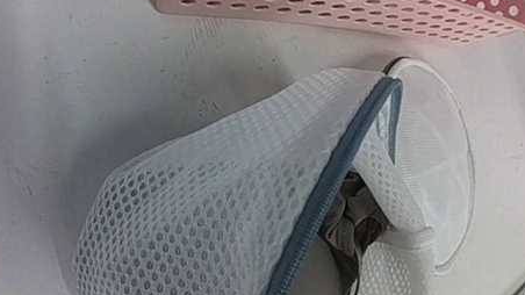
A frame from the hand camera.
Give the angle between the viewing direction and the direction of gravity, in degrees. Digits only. 24
